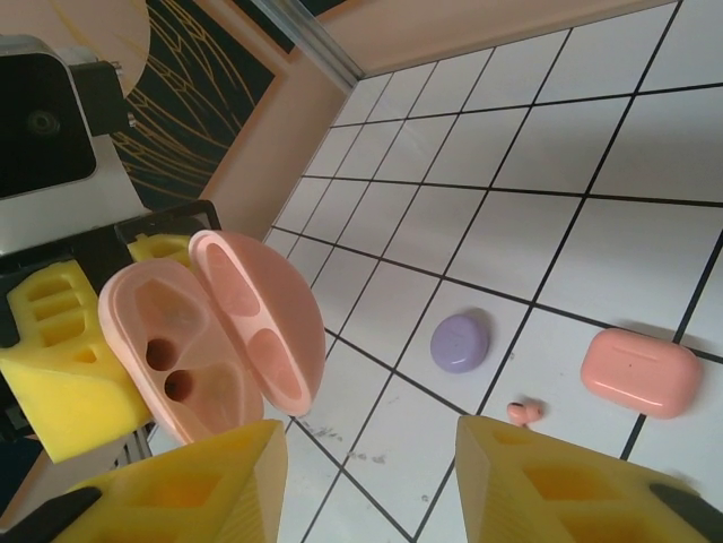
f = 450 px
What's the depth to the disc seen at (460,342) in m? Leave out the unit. 0.356
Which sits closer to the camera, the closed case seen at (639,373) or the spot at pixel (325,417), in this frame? closed case seen at (639,373)
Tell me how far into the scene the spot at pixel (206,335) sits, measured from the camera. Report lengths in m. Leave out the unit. 0.103
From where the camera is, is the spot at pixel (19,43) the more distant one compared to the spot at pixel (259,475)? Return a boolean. true
